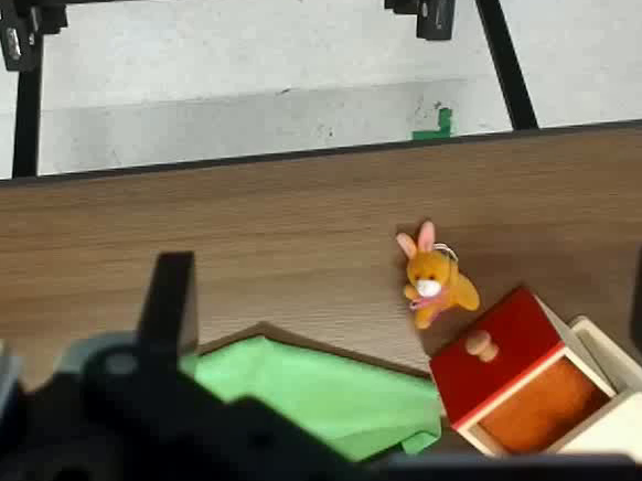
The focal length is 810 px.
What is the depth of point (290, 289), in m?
0.710
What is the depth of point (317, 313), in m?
0.723
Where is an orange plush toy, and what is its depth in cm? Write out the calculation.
Position in the image: (441, 289)
Opposite edges: (418, 234), (446, 308)
Apparent size = √((446 − 418)² + (308 − 234)²) = 79 px
Actual size ≈ 6.6 cm
Depth = focal length × actual size ÷ apparent size = 810 × 6.6 ÷ 79 = 67.7 cm
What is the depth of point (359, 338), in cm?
73.7
